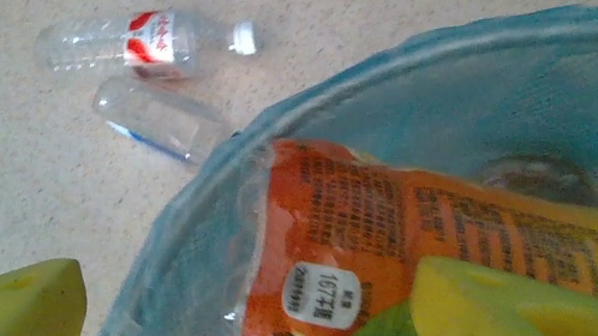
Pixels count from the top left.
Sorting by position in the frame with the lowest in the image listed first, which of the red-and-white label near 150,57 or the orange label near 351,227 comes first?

the orange label

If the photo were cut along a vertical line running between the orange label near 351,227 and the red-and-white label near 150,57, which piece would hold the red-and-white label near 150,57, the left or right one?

left

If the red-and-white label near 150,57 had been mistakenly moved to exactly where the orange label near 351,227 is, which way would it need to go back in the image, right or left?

left

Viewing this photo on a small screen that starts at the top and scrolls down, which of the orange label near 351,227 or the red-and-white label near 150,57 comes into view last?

the orange label

